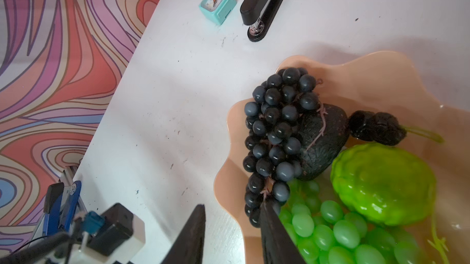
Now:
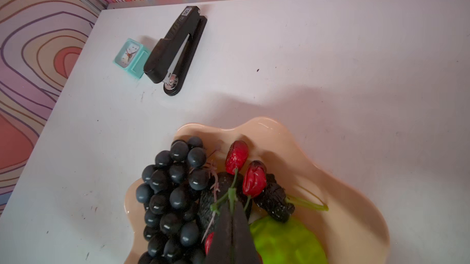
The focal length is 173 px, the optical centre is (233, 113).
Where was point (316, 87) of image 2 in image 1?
[430, 38]
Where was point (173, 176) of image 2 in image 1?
[285, 95]
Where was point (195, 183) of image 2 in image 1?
[307, 103]
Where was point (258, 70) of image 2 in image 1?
[356, 19]
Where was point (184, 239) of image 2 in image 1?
[288, 148]
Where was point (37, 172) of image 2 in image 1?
[125, 100]
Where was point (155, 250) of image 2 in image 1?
[261, 153]
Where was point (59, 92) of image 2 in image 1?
[139, 38]
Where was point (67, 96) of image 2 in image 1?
[148, 39]
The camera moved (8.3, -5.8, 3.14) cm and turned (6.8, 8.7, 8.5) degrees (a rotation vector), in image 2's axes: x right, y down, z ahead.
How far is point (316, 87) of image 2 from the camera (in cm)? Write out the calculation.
Match in image 1: (430, 38)
Lens distortion: small
Without the rotation = (430, 38) rotated by (-6.8, -8.7, -8.5) degrees = (362, 48)
Shift in x = 362 - 316 = 46 px
Pixels from centre = 362 - 233 = 129 px
Depth = (focal length * move right - pixels from centre * move ahead) / shift = (173 * 8.3 - 129 * 3.14) / 46 = (1435.9 - 405.06) / 46 = 1030.84 / 46 = 22.4 cm
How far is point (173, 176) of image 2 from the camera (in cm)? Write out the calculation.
Match in image 1: (285, 95)
Lens distortion: small
Without the rotation = (285, 95) rotated by (-6.8, -8.7, -8.5) degrees = (256, 111)
Shift in x = 256 - 173 = 83 px
Pixels from centre = 256 - 233 = 23 px
Depth = (focal length * move right - pixels from centre * move ahead) / shift = (173 * 8.3 - 23 * 3.14) / 83 = (1435.9 - 72.22) / 83 = 1363.68 / 83 = 16.4 cm
